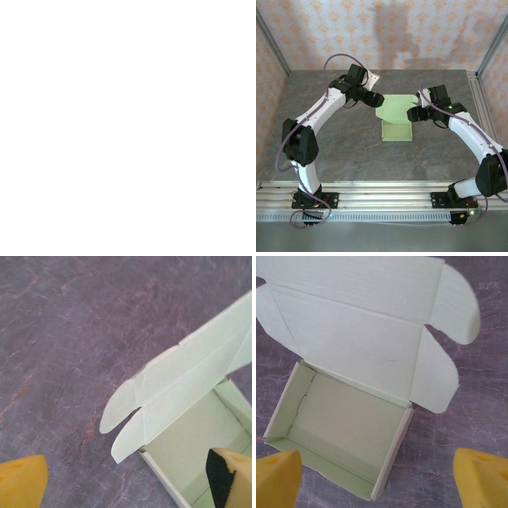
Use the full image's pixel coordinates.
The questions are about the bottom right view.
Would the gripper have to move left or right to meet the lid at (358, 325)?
left

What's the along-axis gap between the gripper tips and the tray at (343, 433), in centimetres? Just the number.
14.0

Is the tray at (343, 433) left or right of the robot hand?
left

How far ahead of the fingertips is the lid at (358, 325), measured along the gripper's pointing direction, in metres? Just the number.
0.096

